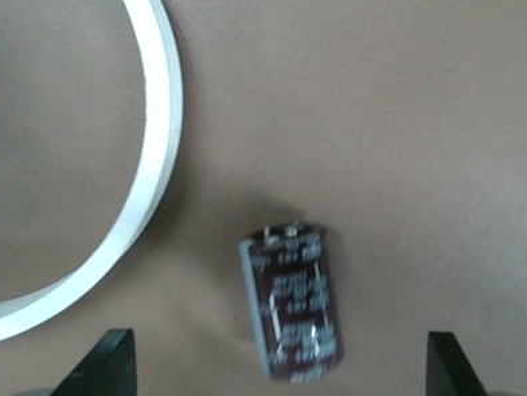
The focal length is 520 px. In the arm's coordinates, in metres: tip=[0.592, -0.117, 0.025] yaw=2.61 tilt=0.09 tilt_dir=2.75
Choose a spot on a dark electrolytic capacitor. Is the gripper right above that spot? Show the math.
Dark electrolytic capacitor: pixel (293, 301)
Going straight down, the gripper lands at: (280, 354)
Offset right in the image ≈ 0.005 m
Offset up in the image ≈ 0.017 m
Image right, in the arm's axes = (cos(yaw), sin(yaw)) = (cos(2.61), sin(2.61)) = (-0.862, 0.507)
Image up, in the arm's axes = (-sin(yaw), cos(yaw)) = (-0.507, -0.862)
Move = offset right · image right + offset up · image up = 0.005 · (-0.862, 0.507) + 0.017 · (-0.507, -0.862) = (-0.013, -0.012) m
New position = tip + move = (0.592, -0.117) + (-0.013, -0.012) = (0.579, -0.129) m
Length of the move = √((-0.013)² + (-0.012)²) = 0.018 m
Lined up (within 0.02 m)? 0.018 < 0.02, so yes
